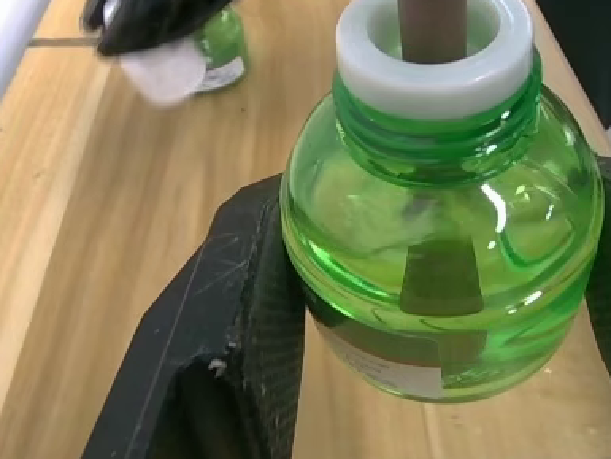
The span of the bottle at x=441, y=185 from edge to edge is 3.9 centimetres.
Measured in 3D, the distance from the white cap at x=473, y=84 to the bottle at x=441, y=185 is 1.3 centimetres.
